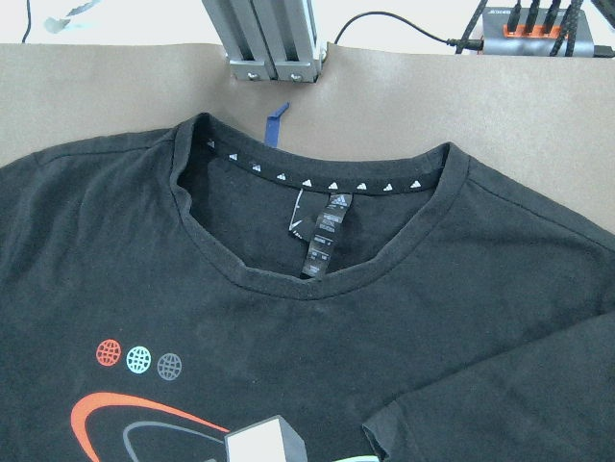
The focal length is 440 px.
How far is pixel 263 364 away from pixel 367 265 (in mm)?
94

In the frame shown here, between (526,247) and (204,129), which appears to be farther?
(204,129)

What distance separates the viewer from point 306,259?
11.83 inches

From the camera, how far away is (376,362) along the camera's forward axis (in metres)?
0.283

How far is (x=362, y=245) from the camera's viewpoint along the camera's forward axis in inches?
11.77

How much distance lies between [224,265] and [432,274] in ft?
0.459

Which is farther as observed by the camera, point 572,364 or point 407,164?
point 407,164

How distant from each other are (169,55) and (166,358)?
0.767 ft

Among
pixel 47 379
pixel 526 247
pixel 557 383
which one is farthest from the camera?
pixel 47 379

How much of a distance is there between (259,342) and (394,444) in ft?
0.341

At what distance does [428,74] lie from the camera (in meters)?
0.325

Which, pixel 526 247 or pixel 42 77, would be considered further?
pixel 42 77

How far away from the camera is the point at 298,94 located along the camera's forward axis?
331 millimetres

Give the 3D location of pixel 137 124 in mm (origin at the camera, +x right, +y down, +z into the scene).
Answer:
(-134, -82, 348)

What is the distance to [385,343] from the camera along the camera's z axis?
285 mm

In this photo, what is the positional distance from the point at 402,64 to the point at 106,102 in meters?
0.234

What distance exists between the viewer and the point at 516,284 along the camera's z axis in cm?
28.2

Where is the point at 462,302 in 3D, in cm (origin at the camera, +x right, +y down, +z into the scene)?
(9.8, 4.7, 28.4)

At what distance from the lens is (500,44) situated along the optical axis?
0.402 metres

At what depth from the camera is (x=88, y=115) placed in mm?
356

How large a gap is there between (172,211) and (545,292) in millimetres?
257

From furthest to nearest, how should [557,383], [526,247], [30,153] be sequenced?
1. [30,153]
2. [526,247]
3. [557,383]

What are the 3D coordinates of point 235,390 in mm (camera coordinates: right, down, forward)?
(-48, 105, 291)
